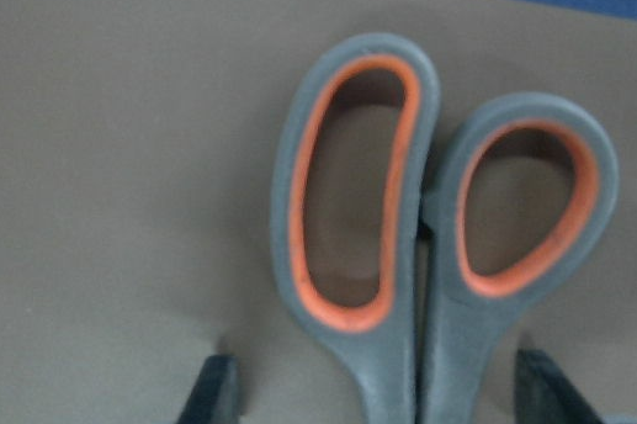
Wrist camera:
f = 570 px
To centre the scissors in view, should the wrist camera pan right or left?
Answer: right
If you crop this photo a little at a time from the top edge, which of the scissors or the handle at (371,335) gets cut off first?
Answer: the handle
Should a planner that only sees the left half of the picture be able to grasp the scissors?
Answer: no
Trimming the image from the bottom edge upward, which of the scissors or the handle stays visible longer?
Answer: the handle
